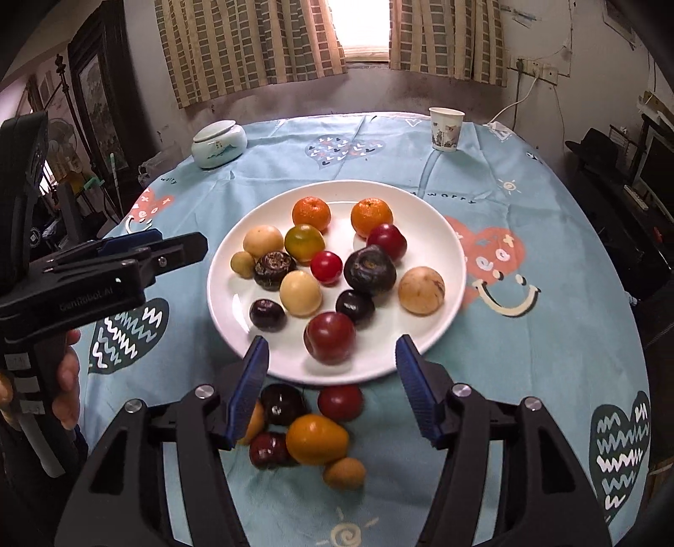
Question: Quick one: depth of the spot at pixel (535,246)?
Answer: 248 millimeters.

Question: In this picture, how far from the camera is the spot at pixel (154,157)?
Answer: 829 millimeters.

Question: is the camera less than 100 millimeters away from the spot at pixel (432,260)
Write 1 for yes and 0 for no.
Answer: 0

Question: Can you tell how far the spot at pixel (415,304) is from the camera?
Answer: 204 millimeters.

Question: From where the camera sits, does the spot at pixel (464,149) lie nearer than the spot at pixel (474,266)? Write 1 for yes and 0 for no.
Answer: 0

